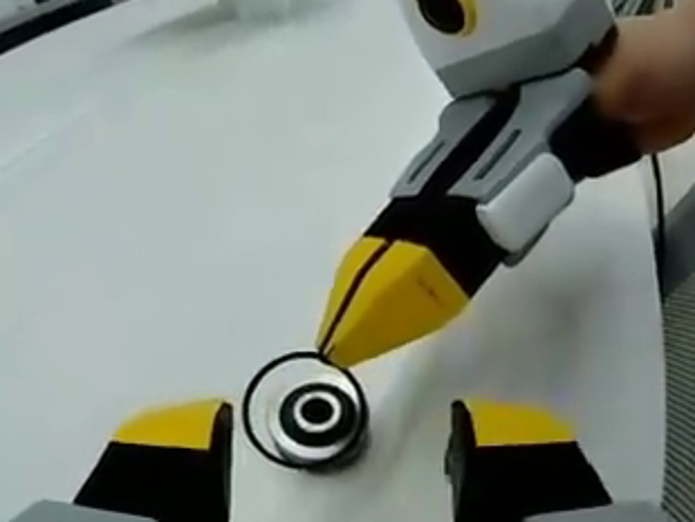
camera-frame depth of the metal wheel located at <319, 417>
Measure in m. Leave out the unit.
0.186
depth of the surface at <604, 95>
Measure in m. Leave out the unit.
0.157
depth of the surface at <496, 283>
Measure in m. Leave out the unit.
0.261
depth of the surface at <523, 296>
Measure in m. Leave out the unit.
0.252
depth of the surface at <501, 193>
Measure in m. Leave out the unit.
0.142
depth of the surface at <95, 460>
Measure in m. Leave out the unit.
0.186
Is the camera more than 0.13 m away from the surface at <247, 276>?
Yes.
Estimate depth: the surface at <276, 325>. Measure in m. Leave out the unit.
0.247
